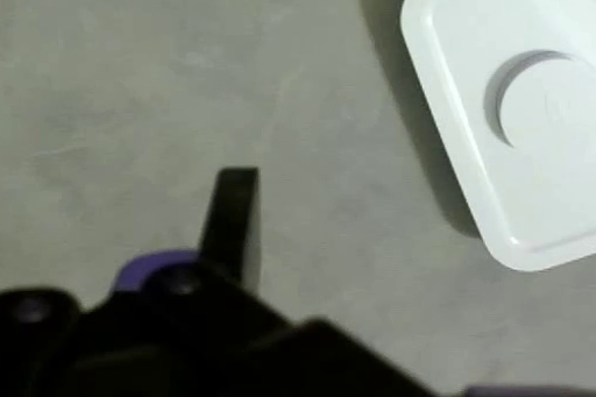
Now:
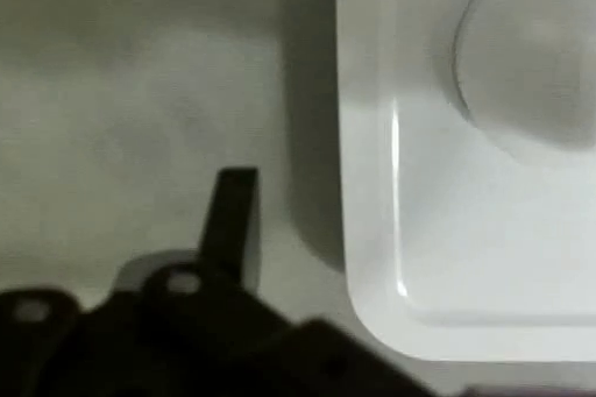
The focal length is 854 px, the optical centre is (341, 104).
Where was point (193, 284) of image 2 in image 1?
on the gripper
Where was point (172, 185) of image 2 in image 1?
[376, 221]
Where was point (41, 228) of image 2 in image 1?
[315, 264]
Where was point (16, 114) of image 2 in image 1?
[285, 212]
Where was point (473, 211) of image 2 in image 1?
[533, 190]
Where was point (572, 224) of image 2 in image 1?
[585, 180]
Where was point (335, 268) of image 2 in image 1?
[475, 235]
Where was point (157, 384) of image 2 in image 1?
on the gripper
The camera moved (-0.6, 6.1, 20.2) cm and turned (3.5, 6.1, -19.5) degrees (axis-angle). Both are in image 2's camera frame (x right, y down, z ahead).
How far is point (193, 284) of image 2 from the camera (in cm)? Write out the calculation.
Match in image 1: it moves with the camera, so can't triangulate
Depth ~ 11.4 cm
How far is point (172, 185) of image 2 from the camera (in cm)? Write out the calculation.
Match in image 1: (376, 221)
Lens distortion: small
Corrected for the turn = (376, 221) rotated by (-3.5, -6.1, 19.5) degrees = (236, 264)
Shift in y = 264 - 185 = 79 px
Pixels from centre = 264 - 104 = 160 px
Depth = (focal length * move down - pixels from centre * move ahead) / shift = (854 * 6.1 - 160 * 20.2) / 79 = (5209.4 - 3232) / 79 = 1977.4 / 79 = 25.0 cm
